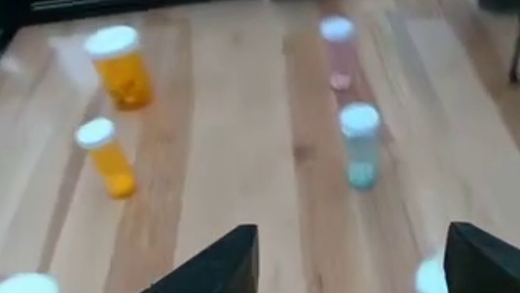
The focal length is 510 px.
### Fill the blank with left or right so the sentence is correct for the camera view: 'The gripper is not to the ___ of the small bottle seen at [95, 137].'
A: left
B: right
A

### To separate the small bottle seen at [95, 137] from the gripper, is it good advice to move the small bottle seen at [95, 137] toward the camera image's left?
A: no
B: yes
B

